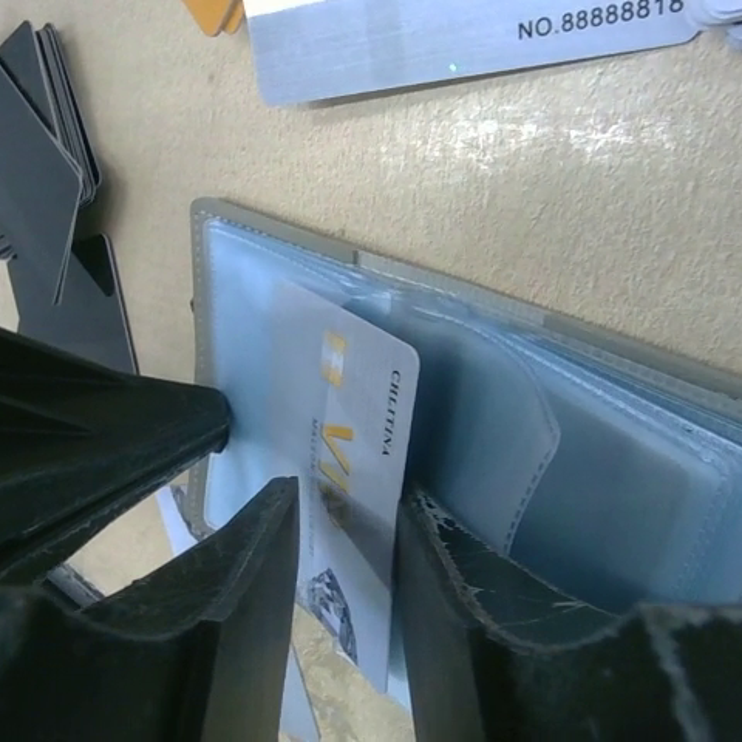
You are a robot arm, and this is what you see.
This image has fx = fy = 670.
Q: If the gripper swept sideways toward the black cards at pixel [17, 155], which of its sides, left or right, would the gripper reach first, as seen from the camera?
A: right
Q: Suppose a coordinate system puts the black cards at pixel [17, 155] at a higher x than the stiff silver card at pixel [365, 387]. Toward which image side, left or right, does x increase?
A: left
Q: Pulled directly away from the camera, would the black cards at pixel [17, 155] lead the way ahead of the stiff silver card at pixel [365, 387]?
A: yes
